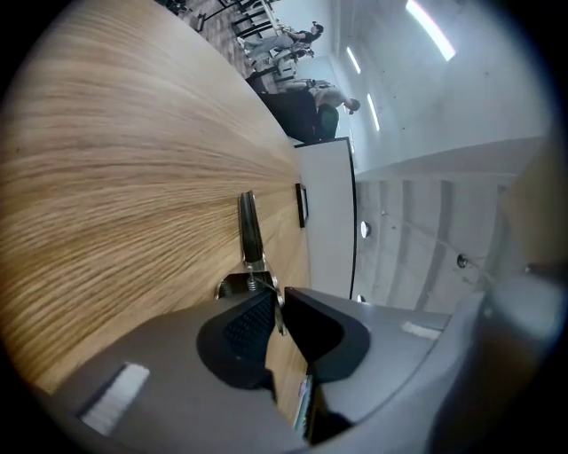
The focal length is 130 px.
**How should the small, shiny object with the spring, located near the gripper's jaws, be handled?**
It should be grasped gently and steadily, as its smooth surface may slip and its spring may shift under pressure.

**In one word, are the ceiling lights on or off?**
On

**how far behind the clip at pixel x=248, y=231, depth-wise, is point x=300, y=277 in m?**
0.293 metres.

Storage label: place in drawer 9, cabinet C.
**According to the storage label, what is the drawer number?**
The label specifies drawer 9.

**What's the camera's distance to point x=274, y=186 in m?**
0.233 metres.

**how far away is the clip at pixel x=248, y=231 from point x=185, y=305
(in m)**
0.085 metres.

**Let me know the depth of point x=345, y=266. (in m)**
0.672 metres.

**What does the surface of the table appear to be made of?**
The table surface appears to be made of wood or a wood-grain laminate.

